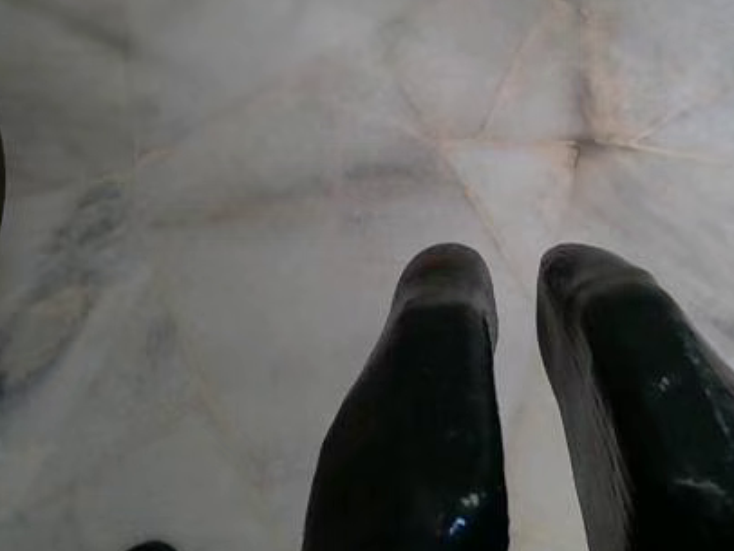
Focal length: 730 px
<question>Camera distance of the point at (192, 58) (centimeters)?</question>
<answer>79.9 centimeters</answer>
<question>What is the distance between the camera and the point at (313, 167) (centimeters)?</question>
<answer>73.9 centimeters</answer>
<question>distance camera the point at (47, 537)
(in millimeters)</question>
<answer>722 millimeters</answer>
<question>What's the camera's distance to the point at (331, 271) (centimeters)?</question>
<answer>71.3 centimeters</answer>
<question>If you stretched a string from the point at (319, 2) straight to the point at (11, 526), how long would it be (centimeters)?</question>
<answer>59.9 centimeters</answer>
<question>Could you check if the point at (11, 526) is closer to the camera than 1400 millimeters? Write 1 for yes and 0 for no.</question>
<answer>1</answer>
